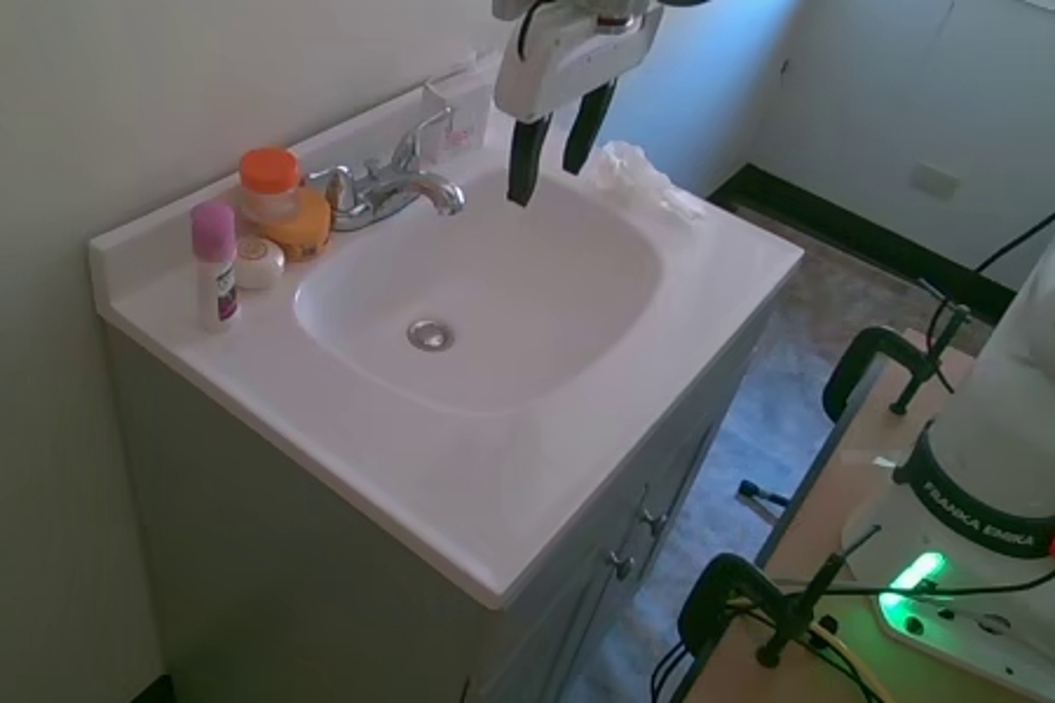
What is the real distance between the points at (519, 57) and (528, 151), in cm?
9.9
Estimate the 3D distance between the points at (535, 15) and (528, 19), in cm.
0.6
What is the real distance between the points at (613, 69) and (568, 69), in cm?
8.4
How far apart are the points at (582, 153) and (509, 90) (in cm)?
17.1
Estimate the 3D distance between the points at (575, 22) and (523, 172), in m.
0.140
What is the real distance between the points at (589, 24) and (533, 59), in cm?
6.1
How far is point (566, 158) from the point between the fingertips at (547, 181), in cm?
4.1
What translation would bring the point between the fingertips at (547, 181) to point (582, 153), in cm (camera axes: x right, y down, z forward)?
3.3, -2.8, 1.2
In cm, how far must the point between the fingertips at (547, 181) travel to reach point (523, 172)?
6.1
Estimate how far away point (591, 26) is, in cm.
70.4
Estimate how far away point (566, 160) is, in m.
0.861
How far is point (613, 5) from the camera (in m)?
0.688
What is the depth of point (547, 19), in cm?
66.9
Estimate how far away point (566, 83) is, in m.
0.718
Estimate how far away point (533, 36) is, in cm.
66.7
